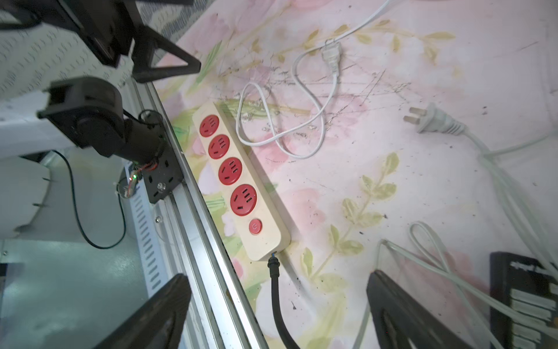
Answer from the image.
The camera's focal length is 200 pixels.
Q: Ranking the spot at pixel x=174, y=246 and the spot at pixel x=458, y=301 by distance from the camera, which comes out farther?
A: The spot at pixel x=174, y=246, by depth.
Q: Range to the spot at pixel x=401, y=92, in inches?
A: It's about 9.2 inches away.
Q: Estimate the distance that separates the spot at pixel x=408, y=23 and the spot at pixel x=243, y=115. Use inches.
A: ~10.2 inches
Q: Say which is more distant from the camera: the spot at pixel x=194, y=275 or the spot at pixel x=243, y=115.
A: The spot at pixel x=243, y=115 is deeper.
Q: Is the spot at pixel x=408, y=23 nearer the camera than the spot at pixel x=446, y=277, or is it the reverse?
A: The closer one is the spot at pixel x=446, y=277.
Q: Taking depth into account, what's the distance between the spot at pixel x=194, y=275 and the spot at pixel x=458, y=301, in inches?
A: Just about 11.2 inches.
